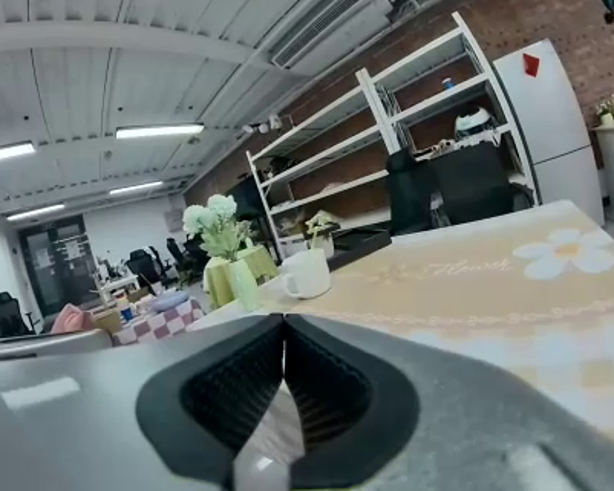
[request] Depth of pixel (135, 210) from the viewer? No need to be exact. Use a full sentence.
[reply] From the lens, pixel (135, 210) is about 4.7 metres away.
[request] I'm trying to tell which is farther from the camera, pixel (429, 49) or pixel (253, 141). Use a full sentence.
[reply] Given pixel (429, 49) and pixel (253, 141), the farther one from the lens is pixel (253, 141).
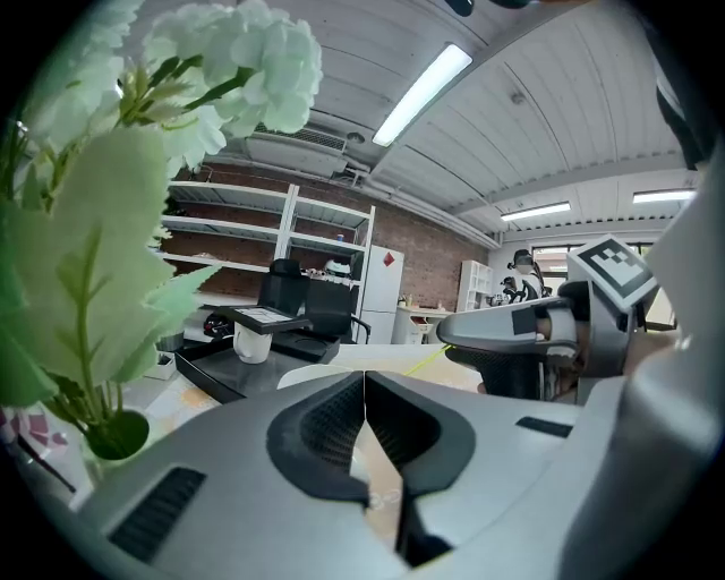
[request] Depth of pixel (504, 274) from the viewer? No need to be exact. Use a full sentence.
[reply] From the lens, pixel (504, 274) is about 3.5 metres away.
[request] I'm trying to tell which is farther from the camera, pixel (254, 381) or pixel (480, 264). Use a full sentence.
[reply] Given pixel (254, 381) and pixel (480, 264), the farther one from the lens is pixel (480, 264).
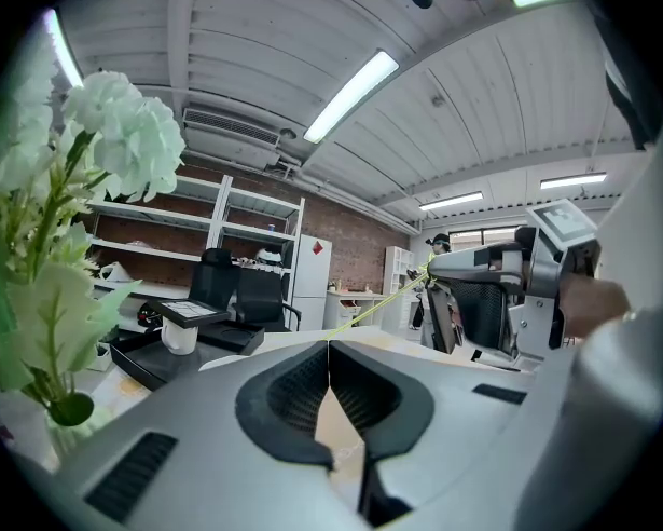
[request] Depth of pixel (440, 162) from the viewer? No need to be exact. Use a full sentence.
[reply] From the lens, pixel (440, 162) is about 2.0 metres away.
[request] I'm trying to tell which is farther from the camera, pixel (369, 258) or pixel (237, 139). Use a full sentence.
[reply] Given pixel (369, 258) and pixel (237, 139), the farther one from the lens is pixel (369, 258).
